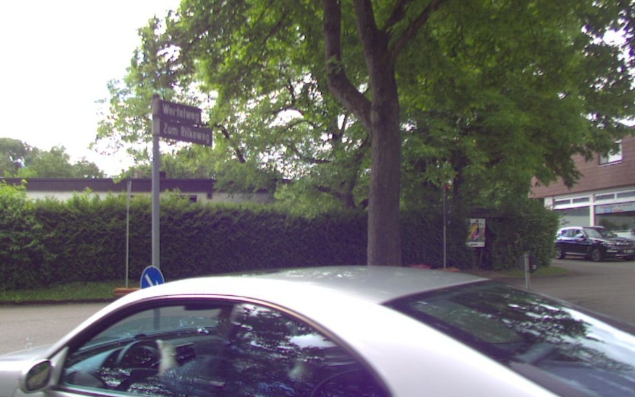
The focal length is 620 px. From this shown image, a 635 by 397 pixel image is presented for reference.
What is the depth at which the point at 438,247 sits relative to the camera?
22261 mm

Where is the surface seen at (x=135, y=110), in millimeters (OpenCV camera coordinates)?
(-6669, -3145, 22034)

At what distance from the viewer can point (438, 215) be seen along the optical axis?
73.7 ft

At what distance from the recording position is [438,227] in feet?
73.1

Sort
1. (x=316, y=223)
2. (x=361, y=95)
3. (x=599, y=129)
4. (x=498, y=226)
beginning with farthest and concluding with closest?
(x=599, y=129) > (x=498, y=226) > (x=316, y=223) > (x=361, y=95)

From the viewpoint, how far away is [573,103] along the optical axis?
852 inches

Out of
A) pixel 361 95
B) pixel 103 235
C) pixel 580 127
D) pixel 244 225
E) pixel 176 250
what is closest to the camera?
pixel 361 95

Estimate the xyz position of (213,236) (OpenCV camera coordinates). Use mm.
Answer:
(-3118, 1087, 18112)

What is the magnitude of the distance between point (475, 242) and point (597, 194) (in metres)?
19.1

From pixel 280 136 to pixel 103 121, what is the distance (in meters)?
8.62

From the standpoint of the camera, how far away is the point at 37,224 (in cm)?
1556

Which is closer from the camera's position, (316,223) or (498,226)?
(316,223)

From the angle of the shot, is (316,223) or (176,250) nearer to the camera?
(176,250)

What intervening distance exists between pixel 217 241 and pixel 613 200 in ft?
91.9

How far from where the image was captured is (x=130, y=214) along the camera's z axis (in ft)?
53.4

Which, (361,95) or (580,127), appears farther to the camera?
(580,127)

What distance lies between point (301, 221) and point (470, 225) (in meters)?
6.83

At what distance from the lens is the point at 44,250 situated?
1557 cm

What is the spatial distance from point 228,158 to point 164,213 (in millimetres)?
16235

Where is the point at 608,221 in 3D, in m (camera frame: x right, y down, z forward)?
(17.30, 1.45, 39.98)

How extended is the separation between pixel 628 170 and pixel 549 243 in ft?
47.9

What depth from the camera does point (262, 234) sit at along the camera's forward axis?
19.0 m

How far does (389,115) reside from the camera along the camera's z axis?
9658 mm
